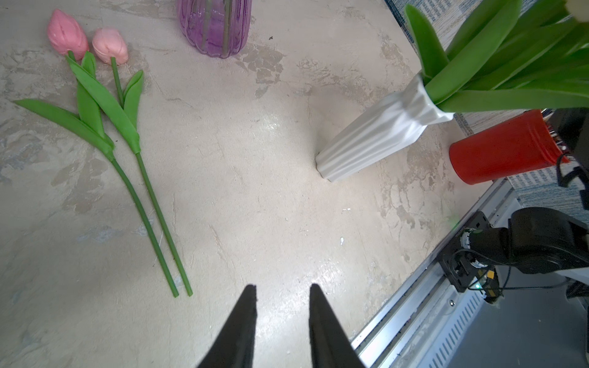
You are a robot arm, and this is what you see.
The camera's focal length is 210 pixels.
<question>Now find how far pixel (x=460, y=131) is from pixel (x=311, y=51). [meters] A rough figure will do. Tell me briefly.</question>
<answer>approx 0.47 m</answer>
<question>Now find how far pixel (x=236, y=37) is from pixel (x=286, y=55). [meters] A rough figure will do. Tell me briefly.</question>
<answer>approx 0.11 m</answer>
<question>Now find how far pixel (x=424, y=101) is from pixel (x=412, y=248). [meters] A rough figure will do. Tell me briefly.</question>
<answer>approx 0.28 m</answer>
<question>Need to know the nearer one: pixel (x=61, y=202) or pixel (x=311, y=51). Tell me briefly.</question>
<answer>Pixel (x=61, y=202).</answer>
<question>Please tell me the depth of pixel (x=236, y=37) as seen from the camera. [meters] A rough figure will do. Tell me briefly.</question>
<answer>About 0.32 m.</answer>
<question>Work out whether pixel (x=460, y=131) or pixel (x=424, y=101) is the more distant one. Answer in a sentence.</question>
<answer>The farther one is pixel (x=460, y=131).</answer>
